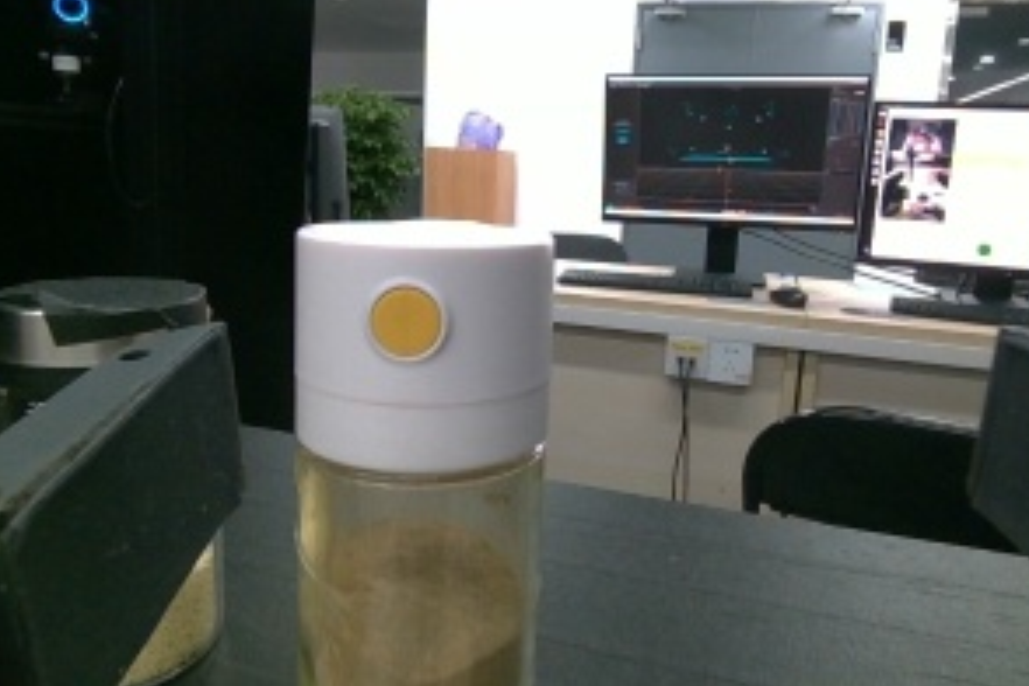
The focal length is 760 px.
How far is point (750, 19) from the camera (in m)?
4.21
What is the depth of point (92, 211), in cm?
147.2
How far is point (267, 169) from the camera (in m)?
1.41
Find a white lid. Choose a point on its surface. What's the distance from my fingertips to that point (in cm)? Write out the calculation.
Where the fingertips would meet: at (593, 342), depth ≈ 11.2 cm
White lid: at (418, 292), depth ≈ 14.9 cm
Forward = object depth − fingertip depth = 14.9 − 11.2 = 3.7 cm
Right of the fingertips ≈ -3.1 cm
Down from the fingertips ≈ -0.8 cm
Total distance = √(forward² + right² + down²) = √(3.7² + (-3.1)² + (-0.8)²) = 4.9 cm
